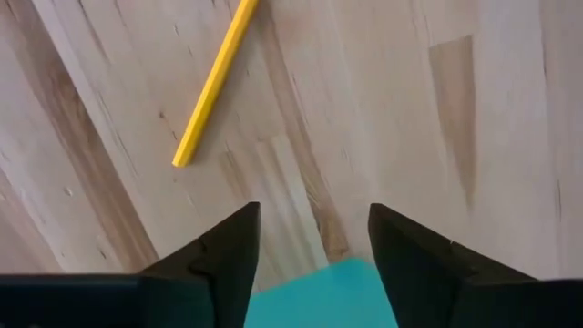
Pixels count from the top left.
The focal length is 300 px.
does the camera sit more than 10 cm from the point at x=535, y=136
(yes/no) Yes
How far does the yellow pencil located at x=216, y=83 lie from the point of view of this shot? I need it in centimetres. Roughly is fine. Roughly 14 cm from the viewpoint.
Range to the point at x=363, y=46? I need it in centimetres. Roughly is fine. 16 cm, roughly.
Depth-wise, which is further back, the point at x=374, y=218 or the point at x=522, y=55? the point at x=522, y=55
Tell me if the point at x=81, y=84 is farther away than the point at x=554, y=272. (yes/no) No
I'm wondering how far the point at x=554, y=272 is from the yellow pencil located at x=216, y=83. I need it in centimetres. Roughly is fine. It comes to 29 cm.
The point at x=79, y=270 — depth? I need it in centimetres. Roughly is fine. 15 cm or so.
